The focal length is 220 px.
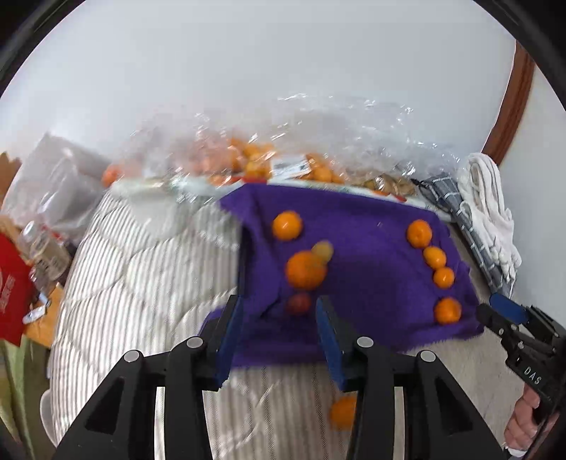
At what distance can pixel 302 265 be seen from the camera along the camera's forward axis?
20.9 cm

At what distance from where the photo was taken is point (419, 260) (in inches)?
10.83

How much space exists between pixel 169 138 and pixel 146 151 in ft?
0.13

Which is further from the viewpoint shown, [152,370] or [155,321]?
[155,321]

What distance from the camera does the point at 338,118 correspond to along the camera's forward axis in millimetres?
314

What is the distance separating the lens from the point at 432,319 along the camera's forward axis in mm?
217

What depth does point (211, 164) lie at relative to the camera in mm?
273

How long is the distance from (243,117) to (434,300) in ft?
1.34

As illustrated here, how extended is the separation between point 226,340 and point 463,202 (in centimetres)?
46.3

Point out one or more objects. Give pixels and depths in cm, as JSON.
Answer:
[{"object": "purple cloth", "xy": [361, 248], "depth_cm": 27.3}]

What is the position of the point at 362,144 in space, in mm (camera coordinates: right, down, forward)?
(146, -178, 335)

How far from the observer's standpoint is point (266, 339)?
0.16 metres

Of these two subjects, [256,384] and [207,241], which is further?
[207,241]

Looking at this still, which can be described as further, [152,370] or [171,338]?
[171,338]

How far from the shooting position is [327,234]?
0.28 metres

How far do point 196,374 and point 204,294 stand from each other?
15.9 cm

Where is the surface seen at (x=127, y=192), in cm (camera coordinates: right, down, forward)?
(-22.8, -7.9, 26.0)

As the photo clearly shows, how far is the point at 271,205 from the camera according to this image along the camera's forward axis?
0.902 ft
